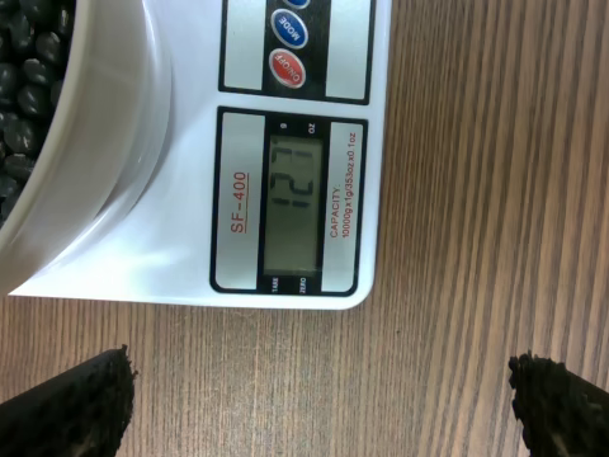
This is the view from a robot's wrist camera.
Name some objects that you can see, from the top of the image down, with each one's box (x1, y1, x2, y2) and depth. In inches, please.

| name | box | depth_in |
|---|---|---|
| white digital kitchen scale | [14, 0, 391, 310] | 6.0 |
| black bean | [9, 11, 37, 55] | 4.4 |
| black bean | [36, 32, 67, 67] | 4.4 |
| black bean | [22, 58, 58, 86] | 4.3 |
| black bean | [18, 85, 53, 118] | 4.3 |
| black bean | [5, 119, 44, 156] | 4.2 |
| black bean | [4, 154, 36, 182] | 4.3 |

